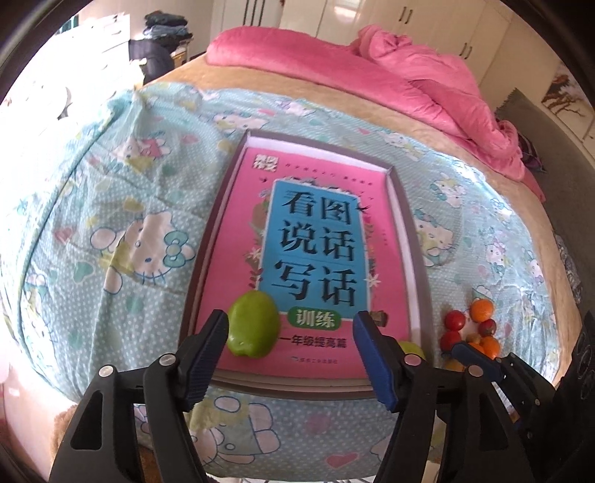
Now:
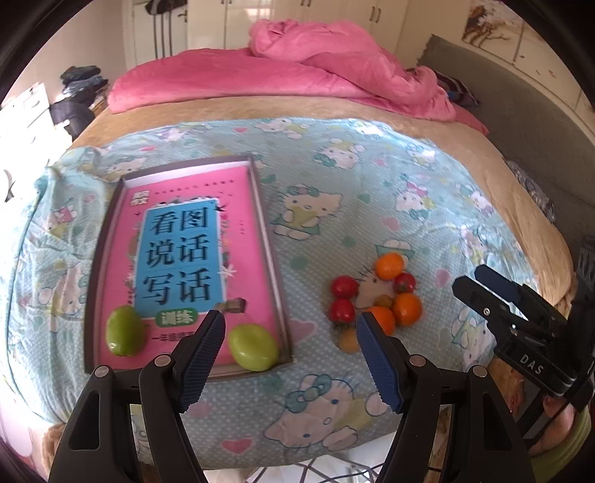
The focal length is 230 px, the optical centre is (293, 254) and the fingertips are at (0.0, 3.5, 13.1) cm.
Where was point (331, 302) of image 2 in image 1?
[443, 331]
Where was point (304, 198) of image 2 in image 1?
[427, 225]
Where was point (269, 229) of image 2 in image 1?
[412, 249]
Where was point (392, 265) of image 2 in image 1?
[486, 309]
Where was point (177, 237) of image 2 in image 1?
[319, 225]
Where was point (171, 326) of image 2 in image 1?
[307, 328]
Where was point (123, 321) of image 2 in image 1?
[266, 311]
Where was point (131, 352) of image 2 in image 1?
[261, 352]
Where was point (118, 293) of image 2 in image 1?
[233, 269]
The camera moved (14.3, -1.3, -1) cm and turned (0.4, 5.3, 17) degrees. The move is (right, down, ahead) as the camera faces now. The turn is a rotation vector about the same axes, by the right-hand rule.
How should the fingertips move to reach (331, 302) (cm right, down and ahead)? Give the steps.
In image 1: (443, 331)
Lens distortion: too large to triangulate
Depth ≈ 25.7 cm
Right of the camera ≈ 4.4 cm
Down from the camera ≈ 5.5 cm
Offset = (right, down, depth) - fingertips = (4.4, 5.5, 25.7) - (0.0, 3.5, 13.1) = (4.4, 2.0, 12.6) cm
If I closed now, would that point be between the fingertips? no
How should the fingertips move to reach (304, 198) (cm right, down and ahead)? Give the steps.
In image 1: (427, 225)
Lens distortion: too large to triangulate
Depth ≈ 34.2 cm
Right of the camera ≈ 1.7 cm
Down from the camera ≈ -8.6 cm
Offset = (right, down, depth) - fingertips = (1.7, -8.6, 34.2) - (0.0, 3.5, 13.1) = (1.7, -12.1, 21.1) cm
If I closed now, would that point be between the fingertips? no
